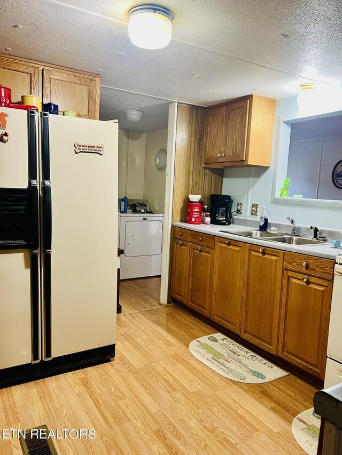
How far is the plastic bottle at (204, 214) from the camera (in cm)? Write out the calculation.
Edge pixels: (205, 204), (203, 223)
Actual size ≈ 21.1 cm
Size in the image = √((205 − 203)² + (223 − 204)²) = 19 px
Focal length ≈ 330 px
Depth = focal length × actual size / size in the image = 330 × 21.1 / 19 = 366.5 cm
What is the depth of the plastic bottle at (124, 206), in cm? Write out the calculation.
Edge pixels: (124, 196), (124, 213)
Actual size ≈ 25.1 cm
Size in the image = 213 − 196 = 17 px
Depth = focal length × actual size / size in the image = 330 × 25.1 / 17 = 487.2 cm
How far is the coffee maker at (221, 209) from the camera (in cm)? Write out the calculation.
Edge pixels: (221, 194), (221, 225)
Actual size ≈ 34.4 cm
Size in the image = 225 − 194 = 31 px
Depth = focal length × actual size / size in the image = 330 × 34.4 / 31 = 366.2 cm
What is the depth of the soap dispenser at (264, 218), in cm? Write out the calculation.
Edge pixels: (264, 205), (262, 231)
Actual size ≈ 25.5 cm
Size in the image = √((264 − 262)² + (231 − 205)²) = 26 px
Depth = focal length × actual size / size in the image = 330 × 25.5 / 26 = 323.7 cm
